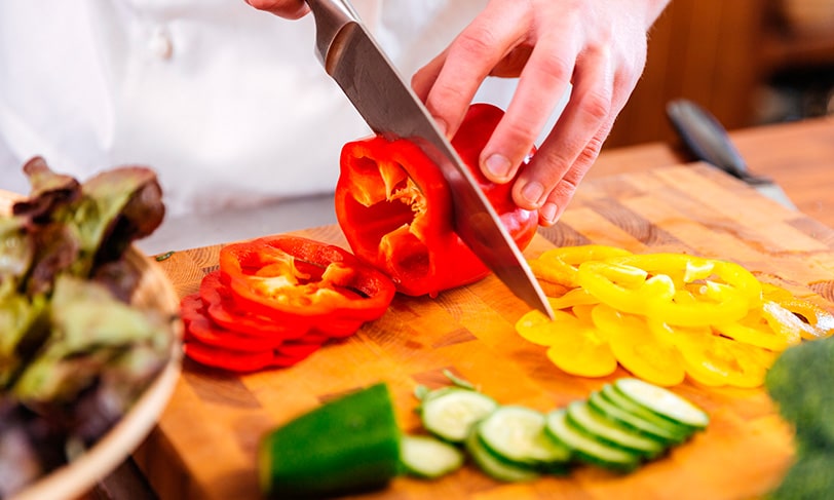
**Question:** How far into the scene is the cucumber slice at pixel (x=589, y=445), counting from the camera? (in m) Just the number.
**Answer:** 0.569

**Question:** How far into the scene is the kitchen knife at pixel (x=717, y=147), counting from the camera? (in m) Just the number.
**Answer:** 0.891

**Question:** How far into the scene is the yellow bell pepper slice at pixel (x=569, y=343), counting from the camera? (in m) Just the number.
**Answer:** 0.653

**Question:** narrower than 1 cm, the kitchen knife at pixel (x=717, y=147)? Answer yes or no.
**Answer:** No.

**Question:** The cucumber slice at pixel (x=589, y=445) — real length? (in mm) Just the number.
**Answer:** 40

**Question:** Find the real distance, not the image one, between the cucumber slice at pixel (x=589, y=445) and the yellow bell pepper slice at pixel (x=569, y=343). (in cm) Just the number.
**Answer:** 9.1

